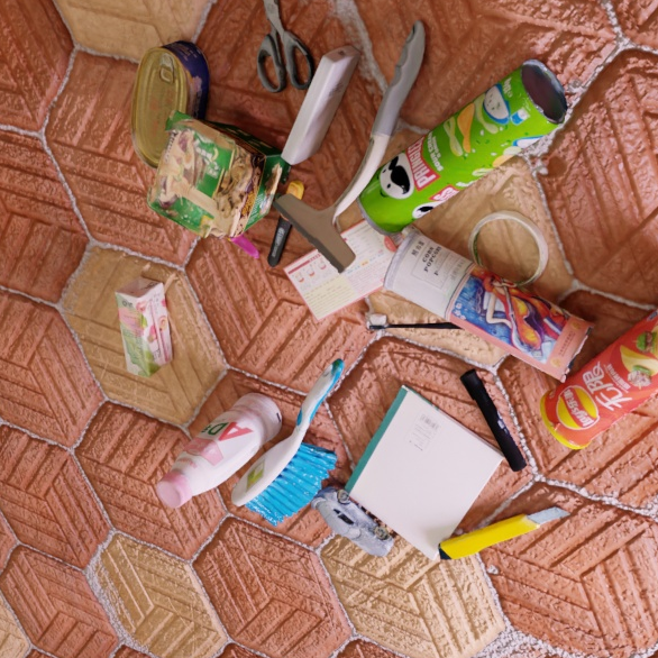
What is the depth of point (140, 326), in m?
1.330
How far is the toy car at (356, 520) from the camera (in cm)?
134.5
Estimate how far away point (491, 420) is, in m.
1.177
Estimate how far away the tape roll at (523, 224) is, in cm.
108.6
